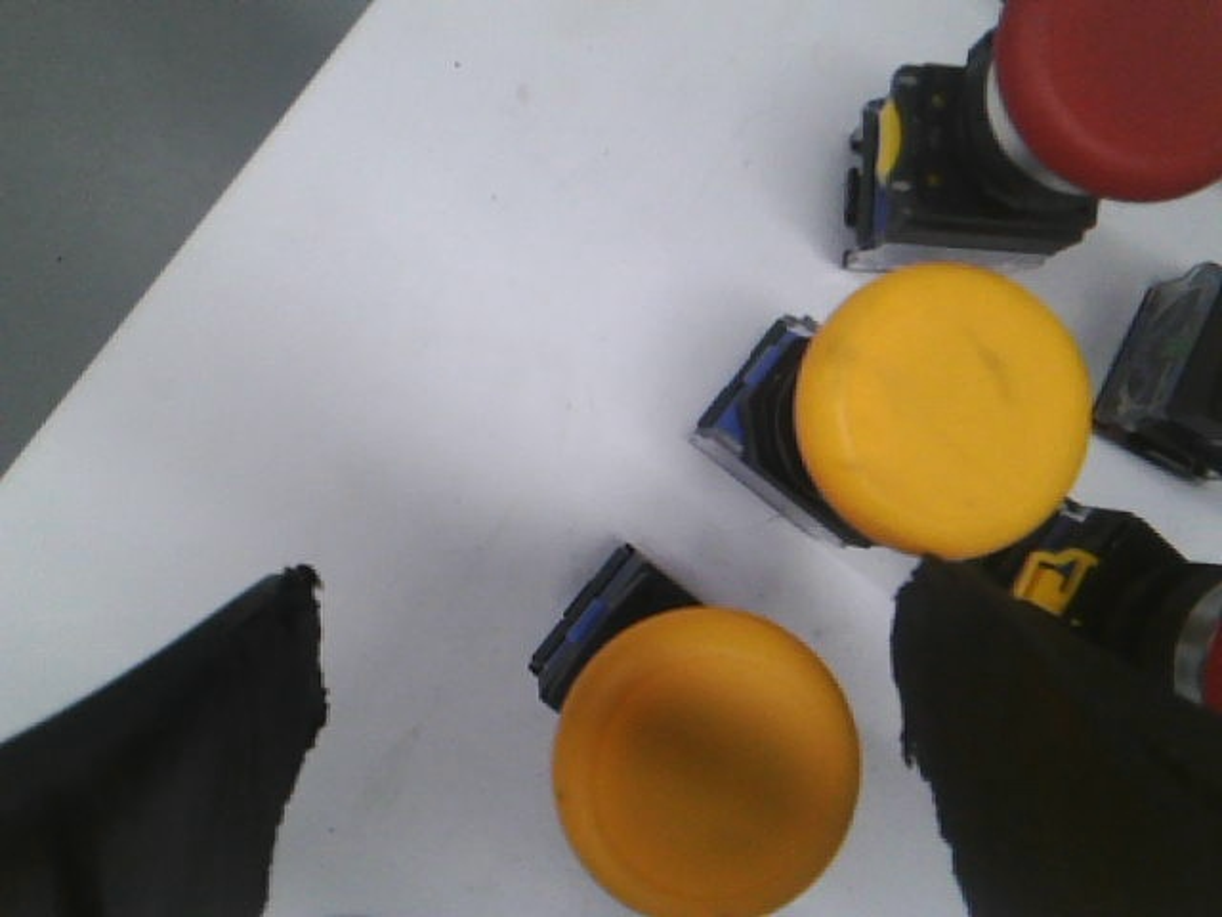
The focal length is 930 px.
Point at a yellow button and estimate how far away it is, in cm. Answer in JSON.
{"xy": [944, 392], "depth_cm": 11.9}
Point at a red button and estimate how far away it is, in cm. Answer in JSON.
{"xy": [1110, 85], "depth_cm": 12.2}
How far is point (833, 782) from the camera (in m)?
0.11
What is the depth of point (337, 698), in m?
0.18
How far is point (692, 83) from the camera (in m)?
0.20
